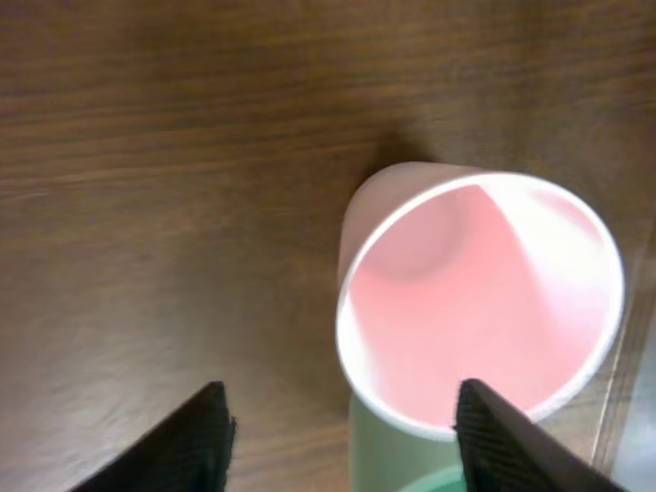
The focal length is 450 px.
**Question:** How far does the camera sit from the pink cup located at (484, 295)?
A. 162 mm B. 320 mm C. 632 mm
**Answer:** A. 162 mm

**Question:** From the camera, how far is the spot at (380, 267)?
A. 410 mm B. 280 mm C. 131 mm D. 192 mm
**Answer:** D. 192 mm

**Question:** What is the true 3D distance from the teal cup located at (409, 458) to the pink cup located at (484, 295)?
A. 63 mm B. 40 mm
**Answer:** A. 63 mm

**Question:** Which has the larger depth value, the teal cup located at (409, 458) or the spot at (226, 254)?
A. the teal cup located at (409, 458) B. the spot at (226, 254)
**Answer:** B. the spot at (226, 254)

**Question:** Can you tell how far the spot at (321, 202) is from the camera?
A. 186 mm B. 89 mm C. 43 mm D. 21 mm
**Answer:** A. 186 mm

